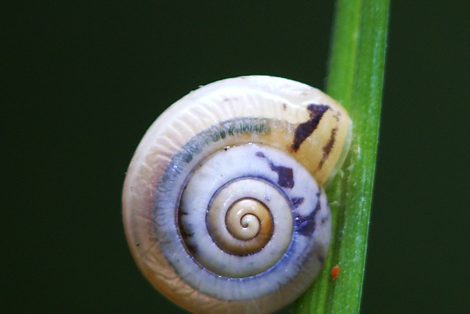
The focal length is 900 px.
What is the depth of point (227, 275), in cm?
3.7
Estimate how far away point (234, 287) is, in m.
0.037
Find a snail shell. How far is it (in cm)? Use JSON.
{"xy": [235, 195], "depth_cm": 3.7}
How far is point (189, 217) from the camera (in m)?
0.036
